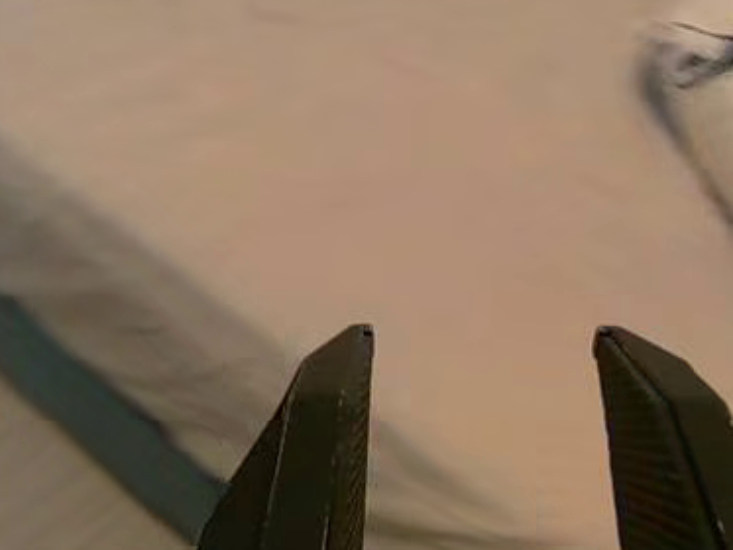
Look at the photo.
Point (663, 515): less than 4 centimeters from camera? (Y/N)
N
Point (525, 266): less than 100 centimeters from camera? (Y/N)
Y
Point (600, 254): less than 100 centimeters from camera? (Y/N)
Y
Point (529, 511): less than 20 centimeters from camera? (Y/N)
N
